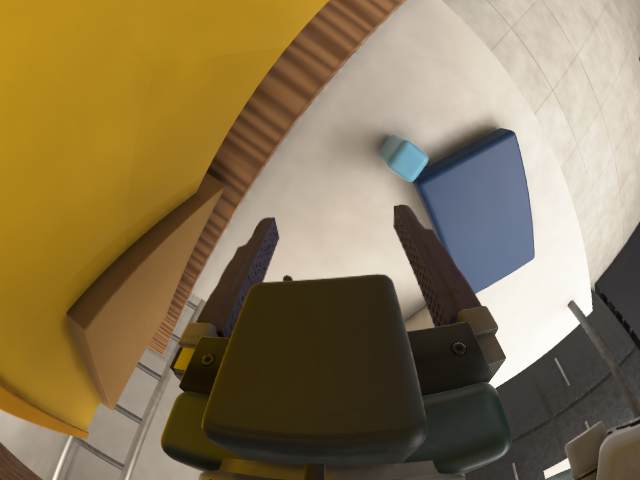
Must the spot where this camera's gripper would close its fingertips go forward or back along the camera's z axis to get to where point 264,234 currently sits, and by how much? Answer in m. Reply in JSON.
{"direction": "back", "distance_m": 0.022}

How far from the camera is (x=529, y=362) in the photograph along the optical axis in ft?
2.52

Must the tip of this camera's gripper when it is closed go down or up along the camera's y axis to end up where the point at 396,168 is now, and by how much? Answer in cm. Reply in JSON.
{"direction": "up", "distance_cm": 8.6}

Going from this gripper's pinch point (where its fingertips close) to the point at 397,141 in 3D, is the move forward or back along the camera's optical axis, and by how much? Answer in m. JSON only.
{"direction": "forward", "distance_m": 0.154}

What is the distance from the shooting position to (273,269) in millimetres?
529

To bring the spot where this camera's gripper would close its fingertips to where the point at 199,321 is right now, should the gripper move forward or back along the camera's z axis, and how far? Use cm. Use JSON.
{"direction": "back", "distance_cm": 8.2}

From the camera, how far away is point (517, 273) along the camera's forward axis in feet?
1.67

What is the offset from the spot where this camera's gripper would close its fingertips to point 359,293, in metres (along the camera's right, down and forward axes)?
(-0.003, 0.023, -0.123)

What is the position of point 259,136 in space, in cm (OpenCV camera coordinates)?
(-8.5, -14.6, 32.0)

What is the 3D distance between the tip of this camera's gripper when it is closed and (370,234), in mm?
319

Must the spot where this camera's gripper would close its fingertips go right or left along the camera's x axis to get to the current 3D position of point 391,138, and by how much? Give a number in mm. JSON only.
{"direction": "right", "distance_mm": 103}

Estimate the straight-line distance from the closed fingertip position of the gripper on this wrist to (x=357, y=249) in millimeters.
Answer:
333

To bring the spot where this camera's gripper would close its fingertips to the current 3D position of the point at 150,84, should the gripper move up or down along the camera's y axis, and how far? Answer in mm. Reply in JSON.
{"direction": "up", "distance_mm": 60}

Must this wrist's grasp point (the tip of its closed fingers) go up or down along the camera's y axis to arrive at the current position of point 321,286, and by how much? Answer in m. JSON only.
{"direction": "down", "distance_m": 0.022}

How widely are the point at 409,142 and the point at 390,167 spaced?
45 millimetres

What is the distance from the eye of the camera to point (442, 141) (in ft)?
1.23

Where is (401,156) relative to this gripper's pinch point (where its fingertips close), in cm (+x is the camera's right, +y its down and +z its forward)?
(10.1, -10.1, 14.2)

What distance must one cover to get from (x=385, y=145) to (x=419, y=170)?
0.08 meters

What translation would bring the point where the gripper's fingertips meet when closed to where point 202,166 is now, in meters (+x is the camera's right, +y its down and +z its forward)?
(-0.140, -0.069, 0.075)

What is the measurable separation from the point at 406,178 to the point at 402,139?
5.6cm
